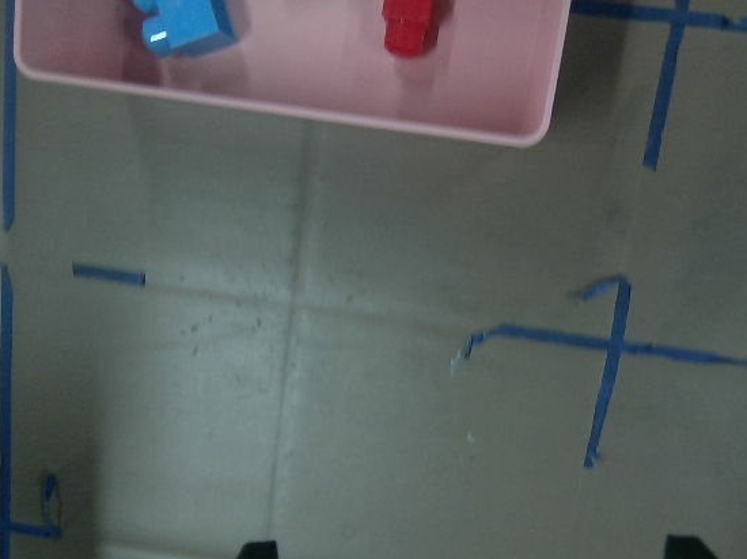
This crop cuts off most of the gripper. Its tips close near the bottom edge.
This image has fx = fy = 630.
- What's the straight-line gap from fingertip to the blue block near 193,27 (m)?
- I'd put it at 0.410 m.
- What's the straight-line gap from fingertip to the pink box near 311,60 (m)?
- I'd put it at 0.401 m.
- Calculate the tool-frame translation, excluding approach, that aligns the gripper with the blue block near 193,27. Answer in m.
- It's 0.168 m left and 0.229 m up.
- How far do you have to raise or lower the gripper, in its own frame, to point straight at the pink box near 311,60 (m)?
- It's 0.216 m up.
